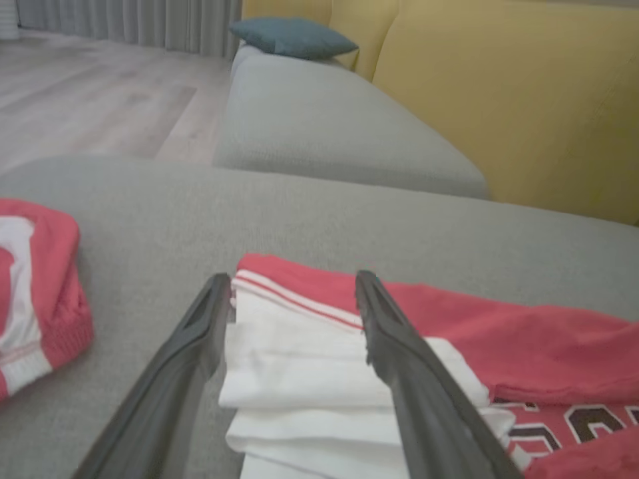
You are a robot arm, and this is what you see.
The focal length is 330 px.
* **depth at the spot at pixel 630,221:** 71.7 cm
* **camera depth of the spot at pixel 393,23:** 140.8 cm
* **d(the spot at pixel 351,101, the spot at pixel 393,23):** 77.4 cm
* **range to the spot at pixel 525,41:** 72.4 cm
